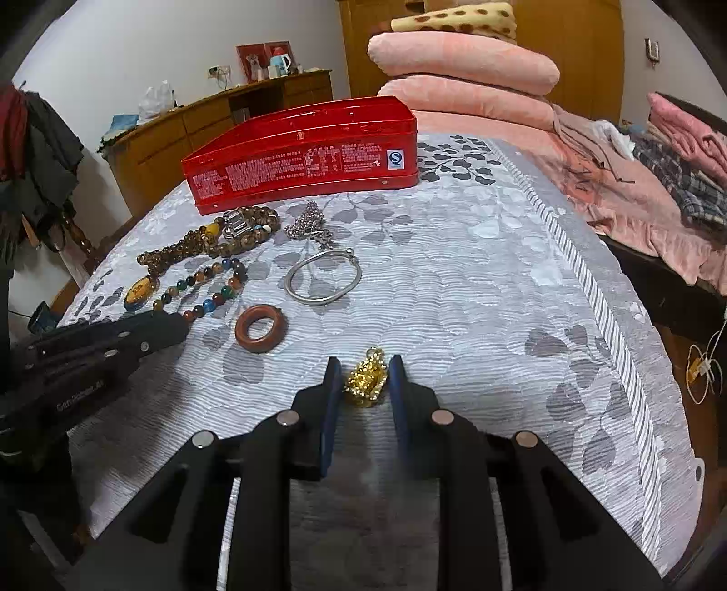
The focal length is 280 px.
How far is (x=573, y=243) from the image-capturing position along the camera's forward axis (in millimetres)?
175

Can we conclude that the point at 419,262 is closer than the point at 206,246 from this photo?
Yes

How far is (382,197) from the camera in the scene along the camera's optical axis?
0.788 ft

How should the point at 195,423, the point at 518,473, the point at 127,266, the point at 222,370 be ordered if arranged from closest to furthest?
the point at 518,473 < the point at 195,423 < the point at 222,370 < the point at 127,266

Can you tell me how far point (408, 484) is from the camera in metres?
0.087

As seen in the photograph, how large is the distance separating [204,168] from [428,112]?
31.78 inches

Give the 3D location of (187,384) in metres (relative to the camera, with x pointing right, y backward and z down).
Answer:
(-0.097, -0.126, 0.048)

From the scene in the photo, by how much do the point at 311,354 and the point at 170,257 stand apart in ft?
0.575

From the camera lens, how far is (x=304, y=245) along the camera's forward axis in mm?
200

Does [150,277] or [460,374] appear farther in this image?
[150,277]

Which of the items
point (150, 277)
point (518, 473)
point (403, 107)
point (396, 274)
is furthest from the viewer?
point (403, 107)

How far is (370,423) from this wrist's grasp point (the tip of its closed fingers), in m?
0.027

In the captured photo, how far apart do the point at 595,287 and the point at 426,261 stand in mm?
122

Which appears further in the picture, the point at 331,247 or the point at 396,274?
the point at 331,247

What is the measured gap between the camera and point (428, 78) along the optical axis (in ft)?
2.272

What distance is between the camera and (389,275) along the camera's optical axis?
0.553 feet

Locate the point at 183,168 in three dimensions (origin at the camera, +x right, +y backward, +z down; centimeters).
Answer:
(-18.9, -22.3, -13.5)

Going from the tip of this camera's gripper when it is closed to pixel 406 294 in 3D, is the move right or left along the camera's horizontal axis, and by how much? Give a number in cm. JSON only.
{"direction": "right", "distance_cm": 2.2}

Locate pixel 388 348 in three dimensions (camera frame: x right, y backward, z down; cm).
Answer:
(1.1, -13.3, 2.4)

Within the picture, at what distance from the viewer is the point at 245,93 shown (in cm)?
155.3

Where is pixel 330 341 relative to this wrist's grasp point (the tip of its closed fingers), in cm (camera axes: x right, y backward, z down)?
(-1.8, -1.1, -1.4)

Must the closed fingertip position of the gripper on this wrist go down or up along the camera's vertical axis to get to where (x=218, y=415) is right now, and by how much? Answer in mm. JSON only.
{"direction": "down", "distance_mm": 20}

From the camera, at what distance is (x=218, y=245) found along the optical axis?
0.659ft

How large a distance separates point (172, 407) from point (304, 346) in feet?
0.275

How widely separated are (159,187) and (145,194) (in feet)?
0.320

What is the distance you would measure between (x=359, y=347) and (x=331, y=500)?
2.90 inches

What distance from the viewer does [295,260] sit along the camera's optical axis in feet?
0.621
